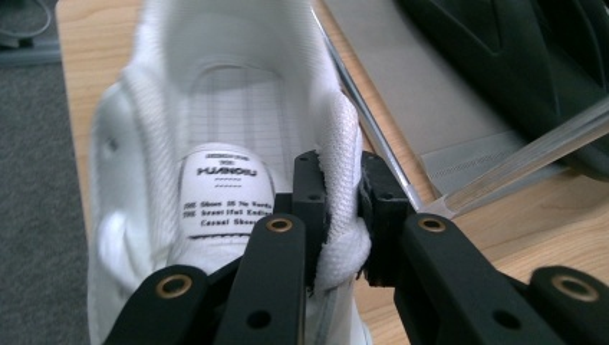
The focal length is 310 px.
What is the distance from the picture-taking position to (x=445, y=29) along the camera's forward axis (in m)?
0.257

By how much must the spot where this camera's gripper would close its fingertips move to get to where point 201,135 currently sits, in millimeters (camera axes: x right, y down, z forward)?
(-60, -26, 40)

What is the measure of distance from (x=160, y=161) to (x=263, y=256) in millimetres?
56

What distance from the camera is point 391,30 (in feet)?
0.887

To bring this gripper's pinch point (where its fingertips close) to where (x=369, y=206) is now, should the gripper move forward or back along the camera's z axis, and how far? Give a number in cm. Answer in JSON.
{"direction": "back", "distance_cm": 3.0}

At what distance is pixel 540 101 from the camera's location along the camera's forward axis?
0.224 meters

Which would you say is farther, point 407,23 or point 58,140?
point 58,140

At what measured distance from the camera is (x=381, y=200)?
78mm

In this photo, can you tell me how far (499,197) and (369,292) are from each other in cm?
12.6

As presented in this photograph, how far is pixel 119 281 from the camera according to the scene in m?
0.089

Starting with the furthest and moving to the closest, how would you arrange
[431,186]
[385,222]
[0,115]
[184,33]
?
[0,115] → [431,186] → [184,33] → [385,222]

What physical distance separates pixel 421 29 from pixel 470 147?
4.83 inches

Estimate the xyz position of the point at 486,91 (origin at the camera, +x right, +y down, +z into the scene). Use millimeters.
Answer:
(148, -66, 253)

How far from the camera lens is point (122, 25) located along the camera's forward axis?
0.205 meters

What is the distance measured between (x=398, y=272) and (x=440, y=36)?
0.248 meters

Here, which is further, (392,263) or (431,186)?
(431,186)

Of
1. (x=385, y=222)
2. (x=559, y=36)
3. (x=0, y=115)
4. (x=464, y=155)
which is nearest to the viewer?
(x=385, y=222)

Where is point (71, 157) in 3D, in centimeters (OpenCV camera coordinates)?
(-61.0, -4.0, 80.7)

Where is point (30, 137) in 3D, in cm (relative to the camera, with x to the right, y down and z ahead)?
(-71.6, -9.2, 80.8)

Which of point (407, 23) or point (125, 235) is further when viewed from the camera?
point (407, 23)

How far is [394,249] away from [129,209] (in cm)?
7.9

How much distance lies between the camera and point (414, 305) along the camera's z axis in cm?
7.2

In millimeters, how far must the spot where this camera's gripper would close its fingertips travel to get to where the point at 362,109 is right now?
123

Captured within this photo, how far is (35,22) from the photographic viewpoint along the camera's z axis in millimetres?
977

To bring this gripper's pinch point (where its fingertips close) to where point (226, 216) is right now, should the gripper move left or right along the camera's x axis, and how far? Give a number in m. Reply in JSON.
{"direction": "left", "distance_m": 0.036}

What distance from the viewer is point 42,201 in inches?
29.25
